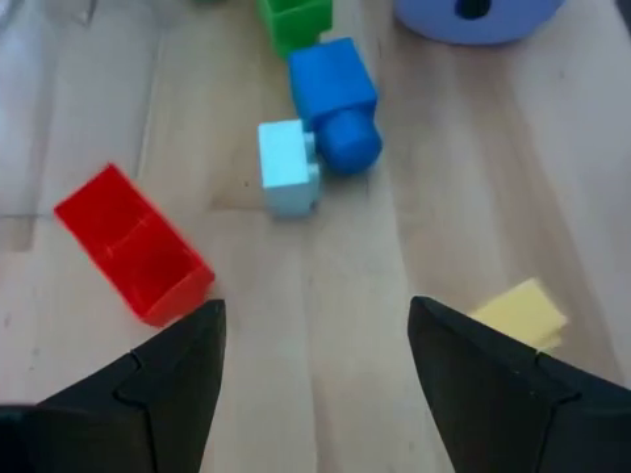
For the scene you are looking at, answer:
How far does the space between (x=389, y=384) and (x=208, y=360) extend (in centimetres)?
10.9

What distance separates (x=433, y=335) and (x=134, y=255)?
12.1cm

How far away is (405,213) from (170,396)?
15.6cm

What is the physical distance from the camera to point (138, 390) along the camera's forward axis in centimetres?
5.9

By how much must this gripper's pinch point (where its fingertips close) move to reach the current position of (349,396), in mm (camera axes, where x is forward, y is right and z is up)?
(63, 12, -45)

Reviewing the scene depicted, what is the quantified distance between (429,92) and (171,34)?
0.151 m

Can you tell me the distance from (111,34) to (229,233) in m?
0.152

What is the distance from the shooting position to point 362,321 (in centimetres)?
18.4

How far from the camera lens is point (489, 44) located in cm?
23.2

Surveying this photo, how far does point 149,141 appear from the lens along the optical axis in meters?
0.218

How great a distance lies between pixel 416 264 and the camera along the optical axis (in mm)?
194

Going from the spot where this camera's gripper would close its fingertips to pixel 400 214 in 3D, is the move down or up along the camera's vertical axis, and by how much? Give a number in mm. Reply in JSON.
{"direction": "up", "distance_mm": 30}

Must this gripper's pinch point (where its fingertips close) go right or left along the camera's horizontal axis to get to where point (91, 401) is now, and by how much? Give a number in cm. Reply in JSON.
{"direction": "left", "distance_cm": 3.2}

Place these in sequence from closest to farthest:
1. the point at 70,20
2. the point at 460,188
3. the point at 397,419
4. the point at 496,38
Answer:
the point at 397,419 < the point at 460,188 < the point at 496,38 < the point at 70,20

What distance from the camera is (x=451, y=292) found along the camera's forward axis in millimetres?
190

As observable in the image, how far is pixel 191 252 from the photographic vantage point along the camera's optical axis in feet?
0.515

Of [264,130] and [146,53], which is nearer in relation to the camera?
[264,130]

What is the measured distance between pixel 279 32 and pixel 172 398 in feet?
0.619

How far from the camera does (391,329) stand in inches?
7.22

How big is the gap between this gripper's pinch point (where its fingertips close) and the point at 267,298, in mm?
81

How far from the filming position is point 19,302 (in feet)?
0.609

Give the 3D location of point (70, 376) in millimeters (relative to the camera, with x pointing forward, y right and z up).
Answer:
(174, -106, -60)

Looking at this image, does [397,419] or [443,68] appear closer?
[397,419]

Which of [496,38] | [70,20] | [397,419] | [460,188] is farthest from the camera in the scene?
[70,20]

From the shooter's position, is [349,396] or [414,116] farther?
[414,116]

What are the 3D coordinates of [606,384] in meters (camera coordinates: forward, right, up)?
(0.066, 0.043, -0.022)

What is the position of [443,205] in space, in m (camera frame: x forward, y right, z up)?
(0.205, 0.060, 0.014)
